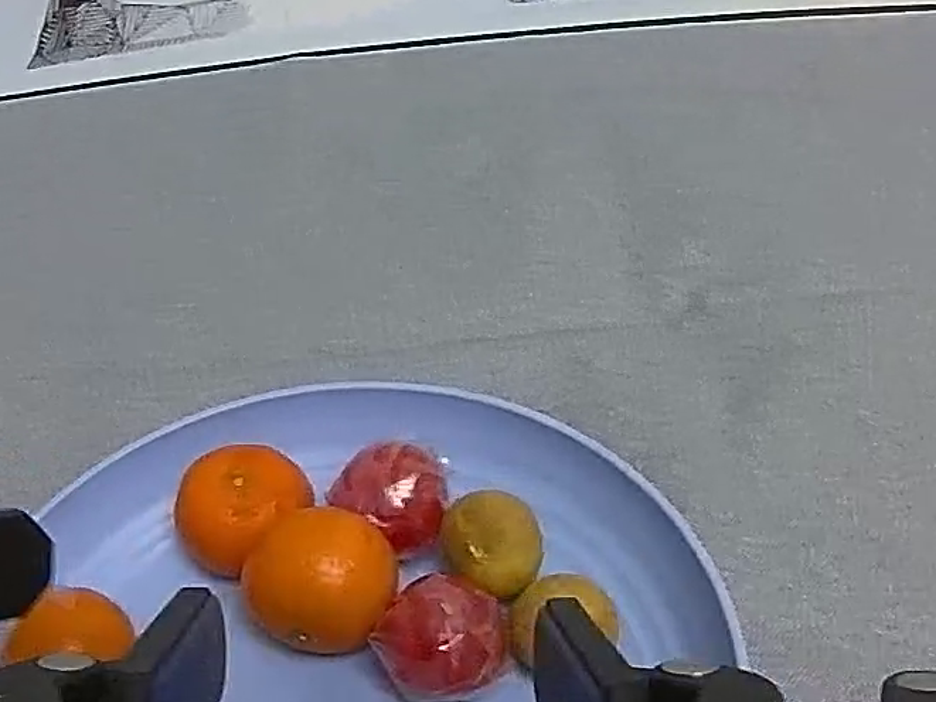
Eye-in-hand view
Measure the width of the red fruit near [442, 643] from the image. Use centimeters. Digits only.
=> 3.1
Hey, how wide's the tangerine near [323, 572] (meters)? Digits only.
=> 0.035
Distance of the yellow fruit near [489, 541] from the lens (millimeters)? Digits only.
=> 264
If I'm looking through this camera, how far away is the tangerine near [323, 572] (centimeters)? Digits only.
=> 25.3
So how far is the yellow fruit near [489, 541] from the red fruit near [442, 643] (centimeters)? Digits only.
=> 3.4
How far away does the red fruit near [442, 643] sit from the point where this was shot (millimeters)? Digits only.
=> 239
